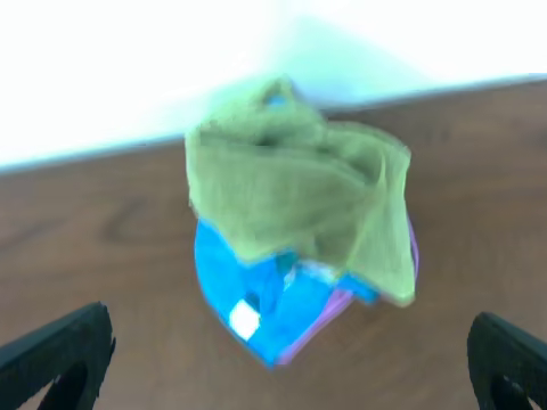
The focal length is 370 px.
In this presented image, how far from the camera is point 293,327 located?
0.984ft

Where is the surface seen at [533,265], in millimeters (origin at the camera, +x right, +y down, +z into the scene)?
(257, 60, 352)

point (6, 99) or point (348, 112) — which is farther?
point (348, 112)

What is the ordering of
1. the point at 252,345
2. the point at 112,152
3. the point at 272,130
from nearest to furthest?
1. the point at 272,130
2. the point at 252,345
3. the point at 112,152

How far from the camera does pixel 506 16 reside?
40.1 centimetres

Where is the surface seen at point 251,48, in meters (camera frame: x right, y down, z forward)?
(-0.021, -0.155, 0.365)

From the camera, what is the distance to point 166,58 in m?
0.35

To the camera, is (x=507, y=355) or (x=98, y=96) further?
(x=98, y=96)

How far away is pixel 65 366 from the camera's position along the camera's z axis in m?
0.08

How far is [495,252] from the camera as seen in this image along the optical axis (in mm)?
358

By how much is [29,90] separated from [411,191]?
386 millimetres

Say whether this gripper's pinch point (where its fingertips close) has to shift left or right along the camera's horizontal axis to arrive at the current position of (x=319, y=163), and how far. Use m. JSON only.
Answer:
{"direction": "right", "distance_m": 0.025}

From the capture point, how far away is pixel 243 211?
23.8cm

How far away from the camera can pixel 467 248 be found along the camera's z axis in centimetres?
35.9

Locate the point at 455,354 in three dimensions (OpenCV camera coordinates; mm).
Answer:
(160, 132, 318)

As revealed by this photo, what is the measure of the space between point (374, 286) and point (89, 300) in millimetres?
252

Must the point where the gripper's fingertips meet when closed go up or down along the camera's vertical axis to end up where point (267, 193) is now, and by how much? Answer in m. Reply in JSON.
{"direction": "up", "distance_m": 0.042}

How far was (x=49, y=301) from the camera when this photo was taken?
0.34 metres

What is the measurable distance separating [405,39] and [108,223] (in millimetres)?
368

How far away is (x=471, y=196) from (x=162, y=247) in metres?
0.32

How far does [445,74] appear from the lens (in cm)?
45.2

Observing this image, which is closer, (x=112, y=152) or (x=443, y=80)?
(x=112, y=152)

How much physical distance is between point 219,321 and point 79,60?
26.5cm

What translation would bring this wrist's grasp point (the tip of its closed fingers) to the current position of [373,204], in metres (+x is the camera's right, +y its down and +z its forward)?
(0.062, -0.035, 0.147)

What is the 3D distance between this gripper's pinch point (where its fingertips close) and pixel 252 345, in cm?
22.3

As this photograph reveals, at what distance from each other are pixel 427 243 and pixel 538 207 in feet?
0.44

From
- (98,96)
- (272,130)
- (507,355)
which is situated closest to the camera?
(507,355)
